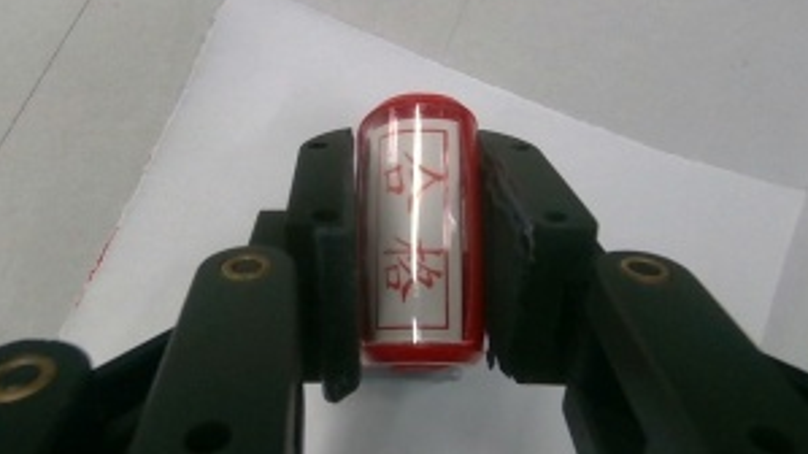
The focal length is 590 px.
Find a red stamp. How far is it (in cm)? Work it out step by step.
Location: (417, 239)
Endpoints: (415, 93), (423, 366)
Apparent span = sqrt((423 - 415)^2 + (366 - 93)^2) = 273 px
True span ≈ 4.8 cm
Depth = focal length * true span / apparent span = 590 * 4.8 / 273 = 10.4 cm
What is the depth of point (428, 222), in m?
0.101
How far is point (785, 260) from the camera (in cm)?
14.0
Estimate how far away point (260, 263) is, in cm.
8.0
